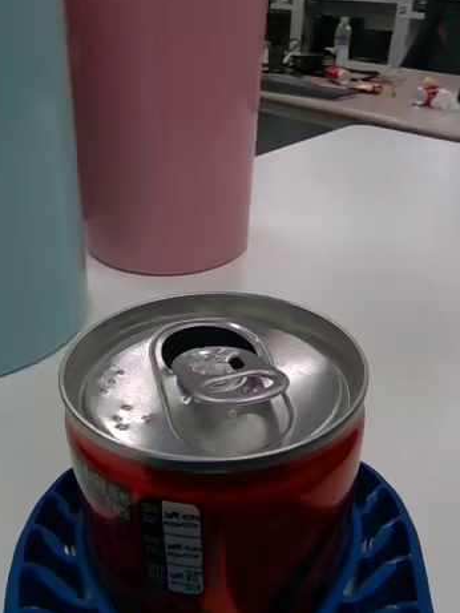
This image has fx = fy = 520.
### Range to the spot at (x=368, y=79)?
~199.5 centimetres.

### The spot at (x=442, y=246) further away than the spot at (x=285, y=3)?
No.

### What is the distance between the camera and the spot at (x=130, y=101)?
~34.7 centimetres.

### Between the spot at (x=371, y=93) and the spot at (x=360, y=173), which is at greater depth?
The spot at (x=371, y=93).

### how far away is the spot at (x=458, y=311) from the camera in this shot
~39.2 centimetres.

### The spot at (x=368, y=79) is how far from the spot at (x=442, y=246)?
~174.8 centimetres.

